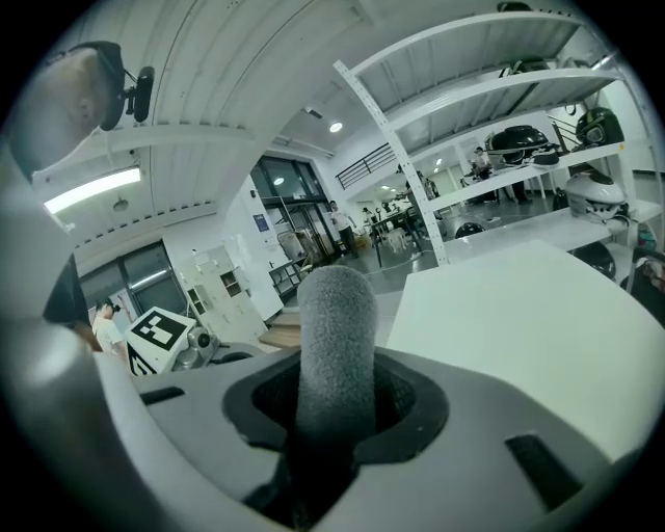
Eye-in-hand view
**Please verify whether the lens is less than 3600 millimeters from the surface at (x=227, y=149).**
yes

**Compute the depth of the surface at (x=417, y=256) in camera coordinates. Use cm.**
225.8 centimeters

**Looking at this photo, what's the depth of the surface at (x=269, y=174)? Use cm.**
439.5 centimeters

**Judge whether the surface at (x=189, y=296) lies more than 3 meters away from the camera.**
no

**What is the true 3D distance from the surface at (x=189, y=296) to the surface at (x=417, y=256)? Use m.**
3.517 meters

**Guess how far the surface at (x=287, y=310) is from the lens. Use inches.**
111.6 inches

